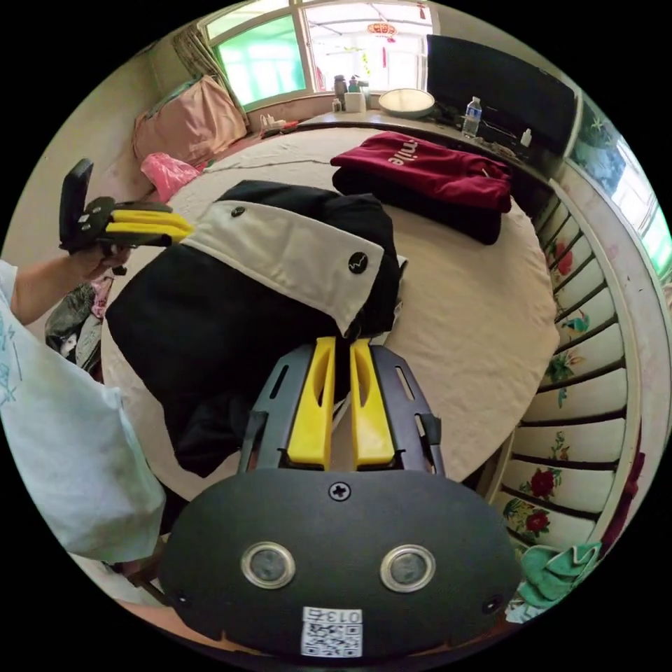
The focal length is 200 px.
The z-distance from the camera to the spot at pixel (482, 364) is 21 cm.
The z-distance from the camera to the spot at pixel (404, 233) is 29 cm.
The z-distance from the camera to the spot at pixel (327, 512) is 4 cm.
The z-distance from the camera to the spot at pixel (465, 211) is 25 cm.
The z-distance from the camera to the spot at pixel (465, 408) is 20 cm.
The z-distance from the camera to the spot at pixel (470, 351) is 22 cm.
